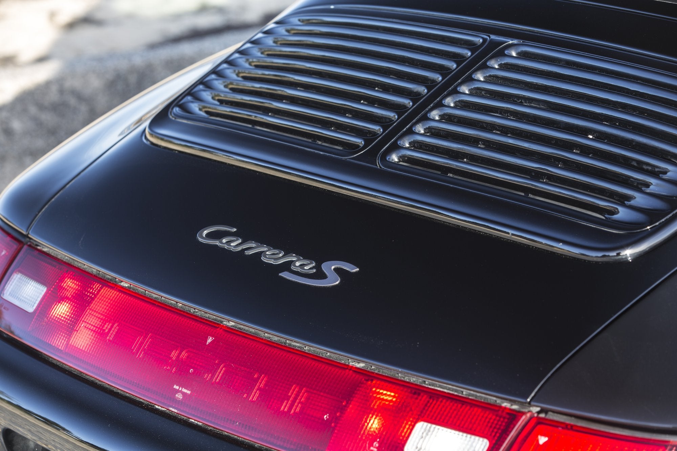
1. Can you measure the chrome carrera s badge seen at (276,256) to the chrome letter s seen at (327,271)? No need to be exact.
Straight-line distance, the chrome carrera s badge seen at (276,256) to the chrome letter s seen at (327,271): 64 millimeters.
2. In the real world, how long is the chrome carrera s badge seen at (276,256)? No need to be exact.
The real-world length of the chrome carrera s badge seen at (276,256) comes to approximately 177 millimeters.
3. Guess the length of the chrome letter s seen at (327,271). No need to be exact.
The maximum extent of the chrome letter s seen at (327,271) is roughly 83 millimeters.
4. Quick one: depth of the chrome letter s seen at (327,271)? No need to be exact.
From where the picture was taken, the chrome letter s seen at (327,271) is about 1102 millimeters away.
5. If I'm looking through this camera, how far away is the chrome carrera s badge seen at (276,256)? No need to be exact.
Seen from the camera, the chrome carrera s badge seen at (276,256) lies at a depth of 1130 millimeters.
